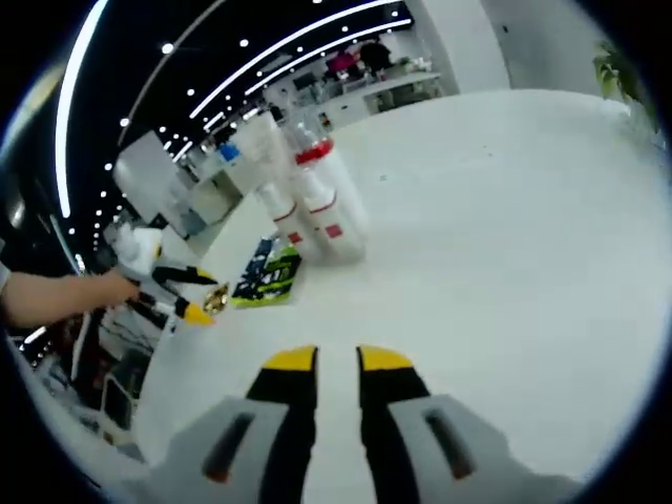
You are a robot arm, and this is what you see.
the point at (436, 217) depth value: 236 millimetres
the point at (420, 185) depth value: 294 millimetres
the pouches at pixel (268, 273) z distance from camera: 306 millimetres
greater camera distance (the point at (407, 79), the point at (385, 228)): the point at (407, 79)
